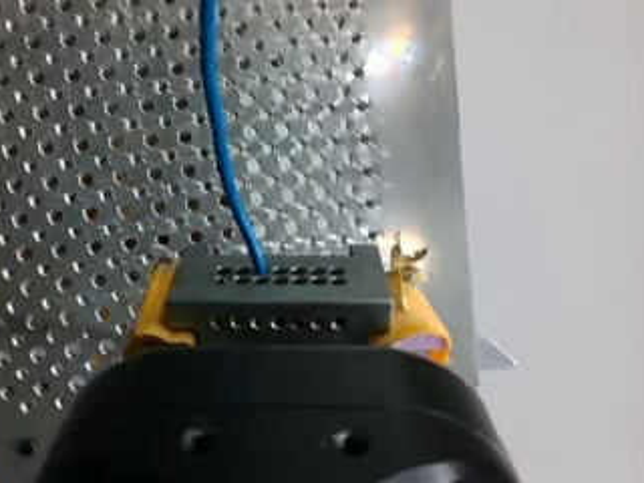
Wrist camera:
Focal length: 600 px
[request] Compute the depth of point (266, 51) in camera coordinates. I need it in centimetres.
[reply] roughly 36.5 centimetres
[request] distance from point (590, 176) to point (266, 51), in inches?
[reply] roughly 9.1 inches
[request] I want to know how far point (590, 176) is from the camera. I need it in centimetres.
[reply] roughly 42.1 centimetres
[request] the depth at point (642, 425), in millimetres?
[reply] roughly 448 millimetres
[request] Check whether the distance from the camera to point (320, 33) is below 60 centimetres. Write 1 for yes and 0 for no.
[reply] 1
